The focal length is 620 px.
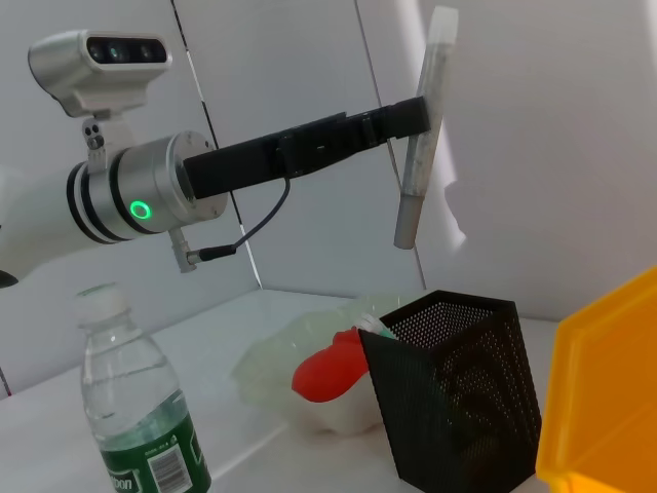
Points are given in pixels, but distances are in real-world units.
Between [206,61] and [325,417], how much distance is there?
0.66m

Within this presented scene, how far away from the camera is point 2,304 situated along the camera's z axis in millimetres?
855

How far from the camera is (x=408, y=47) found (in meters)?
0.63

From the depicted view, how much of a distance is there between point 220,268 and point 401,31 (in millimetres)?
541

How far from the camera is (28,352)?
2.880 ft

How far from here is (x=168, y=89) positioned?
0.97 m

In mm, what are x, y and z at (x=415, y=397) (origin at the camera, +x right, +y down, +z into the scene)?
(48, 89, 370)

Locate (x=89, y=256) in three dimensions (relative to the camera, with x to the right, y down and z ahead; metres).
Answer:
(-0.360, 0.013, 0.919)

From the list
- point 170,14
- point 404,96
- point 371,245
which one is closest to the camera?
point 404,96

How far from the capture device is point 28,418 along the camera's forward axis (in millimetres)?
734

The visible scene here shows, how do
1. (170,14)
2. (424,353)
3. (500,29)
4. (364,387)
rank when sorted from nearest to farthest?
(424,353), (364,387), (500,29), (170,14)

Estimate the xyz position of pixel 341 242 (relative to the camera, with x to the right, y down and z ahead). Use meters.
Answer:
(0.008, -0.006, 0.840)

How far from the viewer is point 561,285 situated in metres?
0.59

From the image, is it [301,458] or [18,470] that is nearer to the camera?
[301,458]

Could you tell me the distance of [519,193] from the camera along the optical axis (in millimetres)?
588

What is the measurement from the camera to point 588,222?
0.54 meters

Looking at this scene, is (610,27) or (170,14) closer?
(610,27)

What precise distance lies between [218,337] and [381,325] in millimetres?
503

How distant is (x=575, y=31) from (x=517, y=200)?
160 mm

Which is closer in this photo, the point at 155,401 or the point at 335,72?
the point at 155,401

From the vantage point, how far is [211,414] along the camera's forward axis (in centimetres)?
60.8

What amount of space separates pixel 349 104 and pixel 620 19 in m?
0.33

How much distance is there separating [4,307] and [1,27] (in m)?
0.38
